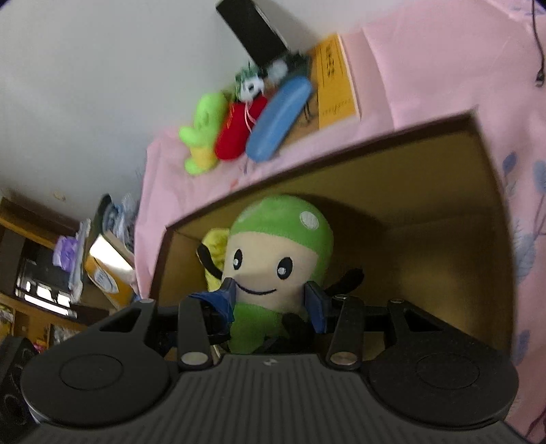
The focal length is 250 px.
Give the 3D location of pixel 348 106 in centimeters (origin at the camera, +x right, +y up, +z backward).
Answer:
(9.7, 14.8, -29.0)

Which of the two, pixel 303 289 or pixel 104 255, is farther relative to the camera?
pixel 104 255

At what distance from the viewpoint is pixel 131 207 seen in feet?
2.435

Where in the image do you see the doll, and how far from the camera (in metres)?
[280,239], 0.141 metres

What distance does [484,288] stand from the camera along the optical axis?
0.432ft

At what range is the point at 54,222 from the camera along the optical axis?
1.590 metres

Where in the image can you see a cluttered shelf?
(51,273)

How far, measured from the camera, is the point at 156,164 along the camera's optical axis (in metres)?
0.641

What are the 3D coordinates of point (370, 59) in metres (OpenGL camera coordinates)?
(0.141, 0.236, -0.294)

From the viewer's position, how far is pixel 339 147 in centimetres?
28.2

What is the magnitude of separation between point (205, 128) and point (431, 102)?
16.26 inches

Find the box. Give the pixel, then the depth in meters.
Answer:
[421, 188], 0.142 meters

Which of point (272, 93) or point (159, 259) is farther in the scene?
point (272, 93)

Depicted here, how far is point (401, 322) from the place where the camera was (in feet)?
0.231

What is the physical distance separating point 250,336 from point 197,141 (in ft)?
1.390

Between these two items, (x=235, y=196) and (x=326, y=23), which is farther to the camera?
(x=326, y=23)

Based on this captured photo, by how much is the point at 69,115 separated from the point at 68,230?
1.595 m

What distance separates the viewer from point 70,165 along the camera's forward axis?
84.8 cm

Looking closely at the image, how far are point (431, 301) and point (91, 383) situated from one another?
204 mm

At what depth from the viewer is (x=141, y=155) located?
78.5 centimetres
